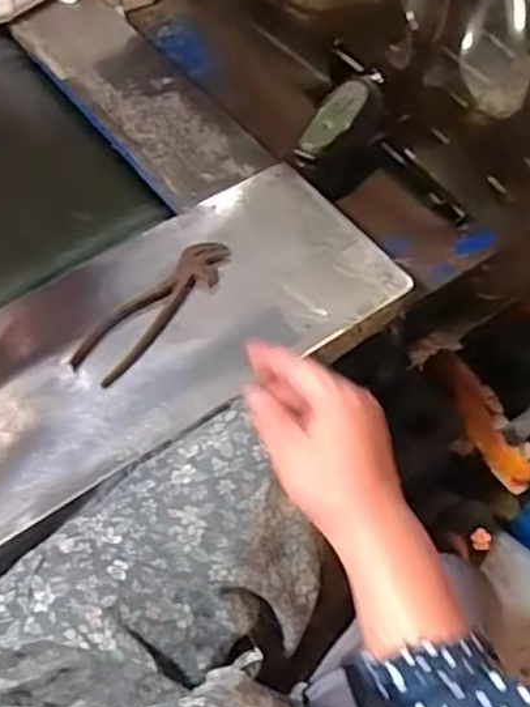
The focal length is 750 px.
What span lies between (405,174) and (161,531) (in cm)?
65.1

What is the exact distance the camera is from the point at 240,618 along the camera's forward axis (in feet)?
1.98

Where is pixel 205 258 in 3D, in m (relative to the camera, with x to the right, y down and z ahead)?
(-0.064, -0.097, 0.781)

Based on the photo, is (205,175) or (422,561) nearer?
(422,561)

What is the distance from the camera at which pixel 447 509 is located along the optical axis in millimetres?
1193

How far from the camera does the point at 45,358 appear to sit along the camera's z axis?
707 millimetres

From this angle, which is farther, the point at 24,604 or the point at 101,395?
the point at 101,395

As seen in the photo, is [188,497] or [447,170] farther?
[447,170]

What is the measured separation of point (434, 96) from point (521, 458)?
537 mm

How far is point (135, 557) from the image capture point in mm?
577

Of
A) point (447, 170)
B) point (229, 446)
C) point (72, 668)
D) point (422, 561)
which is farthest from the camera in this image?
point (447, 170)

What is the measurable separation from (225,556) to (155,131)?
21.32 inches

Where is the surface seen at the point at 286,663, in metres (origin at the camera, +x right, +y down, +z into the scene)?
(0.018, 0.287, 0.680)

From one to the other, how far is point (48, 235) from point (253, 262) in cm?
23.9

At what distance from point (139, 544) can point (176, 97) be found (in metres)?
0.59

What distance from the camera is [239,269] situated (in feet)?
2.58

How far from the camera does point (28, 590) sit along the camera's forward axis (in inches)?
22.12

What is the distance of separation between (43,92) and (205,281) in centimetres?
40.7

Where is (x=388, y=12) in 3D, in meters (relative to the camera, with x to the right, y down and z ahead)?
(0.164, -0.463, 1.063)

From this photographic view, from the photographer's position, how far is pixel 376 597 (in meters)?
0.41

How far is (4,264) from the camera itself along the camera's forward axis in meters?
0.81

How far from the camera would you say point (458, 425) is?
3.824ft

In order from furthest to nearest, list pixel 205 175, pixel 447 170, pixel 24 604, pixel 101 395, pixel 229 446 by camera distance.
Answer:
pixel 447 170
pixel 205 175
pixel 101 395
pixel 229 446
pixel 24 604
